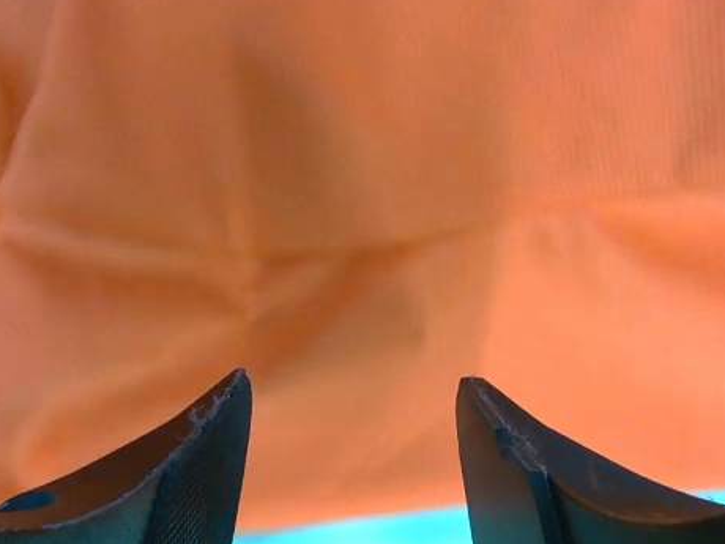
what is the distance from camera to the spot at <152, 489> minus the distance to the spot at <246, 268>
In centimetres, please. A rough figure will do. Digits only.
-8
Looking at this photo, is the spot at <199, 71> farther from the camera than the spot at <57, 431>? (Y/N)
N.
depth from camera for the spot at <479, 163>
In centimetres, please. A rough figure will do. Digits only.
15
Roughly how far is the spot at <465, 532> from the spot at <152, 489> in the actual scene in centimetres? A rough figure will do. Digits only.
15
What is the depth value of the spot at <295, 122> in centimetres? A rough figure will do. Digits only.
15
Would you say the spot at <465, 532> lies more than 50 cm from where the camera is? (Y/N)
N.
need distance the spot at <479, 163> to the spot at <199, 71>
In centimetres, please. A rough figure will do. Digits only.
7
